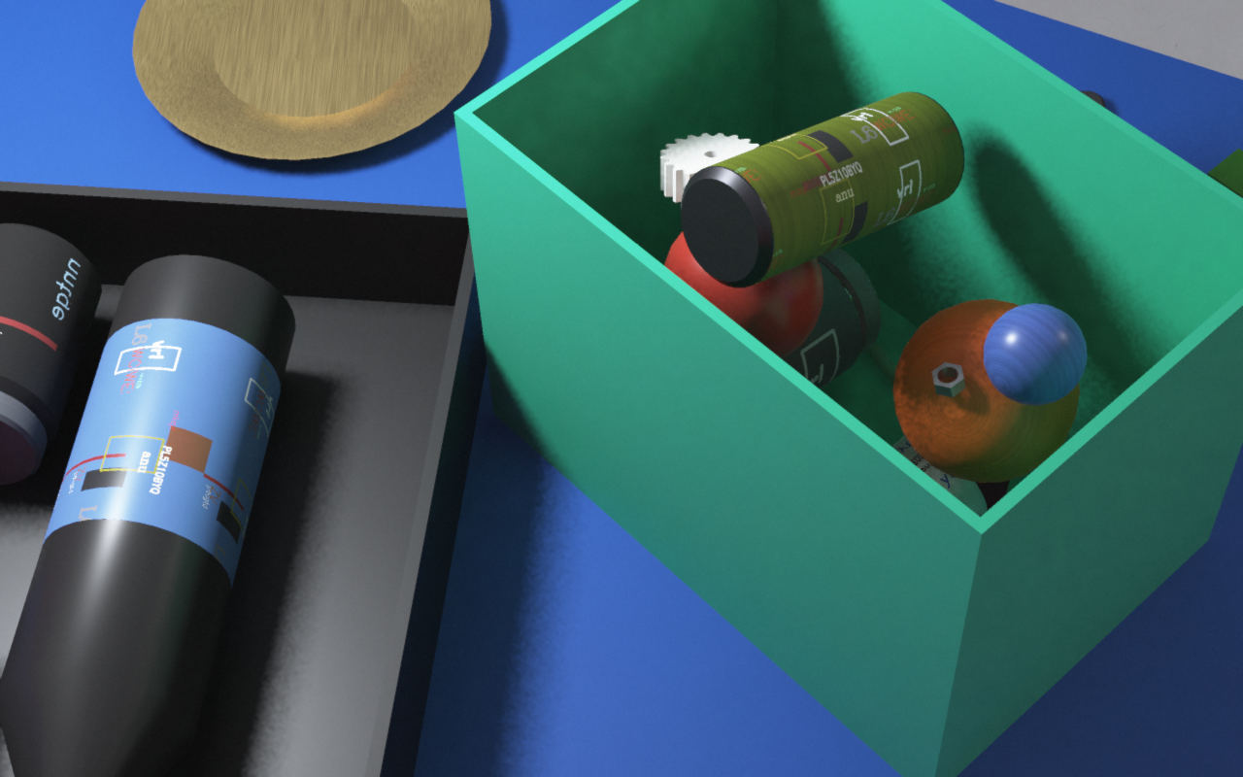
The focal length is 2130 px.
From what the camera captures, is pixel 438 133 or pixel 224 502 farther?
pixel 438 133

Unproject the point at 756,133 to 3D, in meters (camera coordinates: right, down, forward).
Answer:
(0.070, -0.132, 1.102)

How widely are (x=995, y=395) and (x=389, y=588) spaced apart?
1.016 ft

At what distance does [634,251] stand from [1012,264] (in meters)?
0.235

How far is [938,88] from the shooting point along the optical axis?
980 millimetres

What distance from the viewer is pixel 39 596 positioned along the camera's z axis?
3.085 feet

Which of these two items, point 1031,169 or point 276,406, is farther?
point 276,406

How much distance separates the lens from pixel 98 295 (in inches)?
43.40

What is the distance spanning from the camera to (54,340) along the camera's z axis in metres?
1.054

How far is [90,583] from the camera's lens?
3.058ft

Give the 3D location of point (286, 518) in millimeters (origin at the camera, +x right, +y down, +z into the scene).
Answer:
(-166, 64, 1055)

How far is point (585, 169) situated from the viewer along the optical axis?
3.304 feet

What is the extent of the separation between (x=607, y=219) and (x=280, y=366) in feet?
0.582

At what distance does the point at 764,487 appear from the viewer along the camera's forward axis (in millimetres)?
898

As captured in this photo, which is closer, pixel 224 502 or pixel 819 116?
pixel 224 502

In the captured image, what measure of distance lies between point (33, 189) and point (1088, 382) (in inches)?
21.27

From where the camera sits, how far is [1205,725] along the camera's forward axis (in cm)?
97.5
